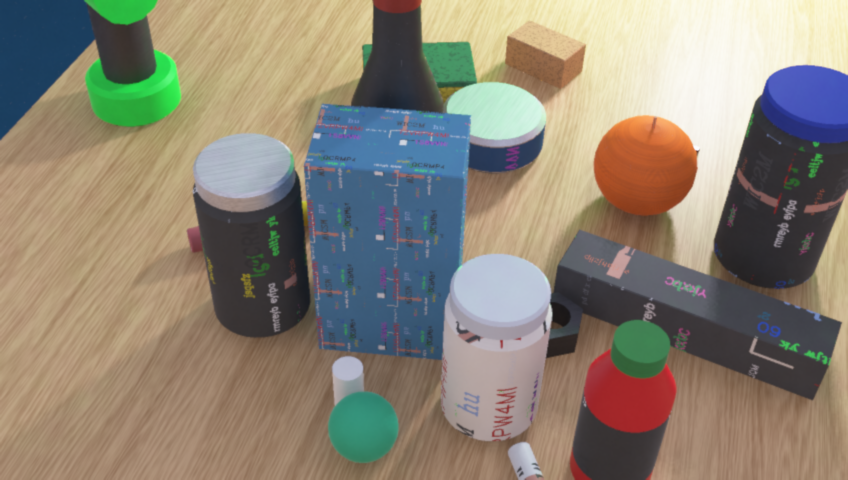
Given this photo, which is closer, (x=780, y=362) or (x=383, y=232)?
(x=383, y=232)

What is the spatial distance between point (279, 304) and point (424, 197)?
0.479 ft

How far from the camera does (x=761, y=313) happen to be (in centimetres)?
67.4

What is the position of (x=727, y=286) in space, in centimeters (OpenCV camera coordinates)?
(20.4, 3.1, 69.1)

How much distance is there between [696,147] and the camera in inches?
33.39

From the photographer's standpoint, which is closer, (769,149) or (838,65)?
(769,149)

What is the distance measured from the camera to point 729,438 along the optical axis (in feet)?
2.12

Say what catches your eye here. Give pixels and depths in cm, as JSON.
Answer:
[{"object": "box", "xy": [545, 54], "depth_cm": 90.4}]

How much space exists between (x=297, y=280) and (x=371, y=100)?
130 mm

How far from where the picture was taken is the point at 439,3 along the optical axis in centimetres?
101.6

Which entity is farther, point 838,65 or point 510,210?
point 838,65

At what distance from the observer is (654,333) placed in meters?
0.55

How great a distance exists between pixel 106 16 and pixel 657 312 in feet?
1.53

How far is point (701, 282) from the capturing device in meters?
0.69

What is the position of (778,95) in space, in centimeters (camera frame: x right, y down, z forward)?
(22.8, -9.3, 65.9)

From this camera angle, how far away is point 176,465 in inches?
24.66

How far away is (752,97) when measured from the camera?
91.1 centimetres

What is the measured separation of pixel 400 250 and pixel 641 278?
0.587 feet
